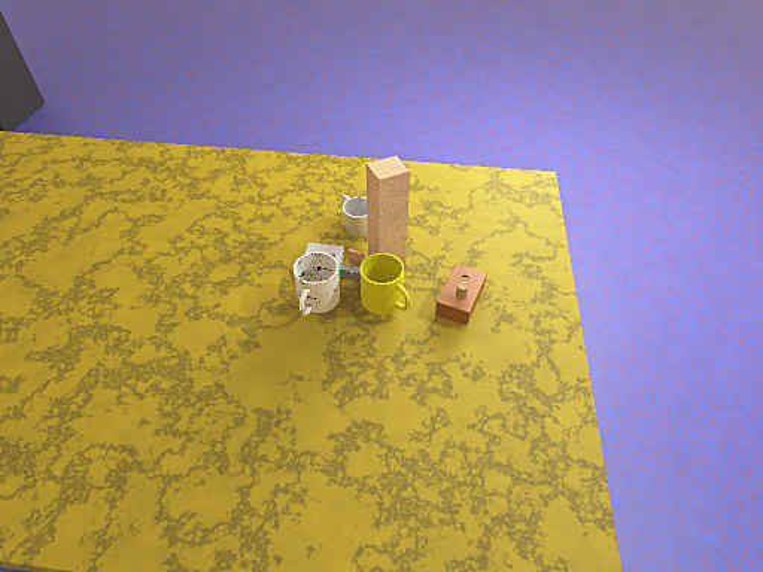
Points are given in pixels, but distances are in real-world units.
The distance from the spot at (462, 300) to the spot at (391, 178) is 27 centimetres.
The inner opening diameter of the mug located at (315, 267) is 8 centimetres.
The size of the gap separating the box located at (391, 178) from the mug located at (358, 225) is 6 centimetres.
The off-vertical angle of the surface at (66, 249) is 90 degrees.
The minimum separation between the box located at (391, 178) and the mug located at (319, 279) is 9 centimetres.
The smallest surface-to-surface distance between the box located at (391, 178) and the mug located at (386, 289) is 3 centimetres.
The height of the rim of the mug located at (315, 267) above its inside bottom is 8 centimetres.
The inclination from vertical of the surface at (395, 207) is 0 degrees.
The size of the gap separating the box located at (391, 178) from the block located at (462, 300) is 11 centimetres.
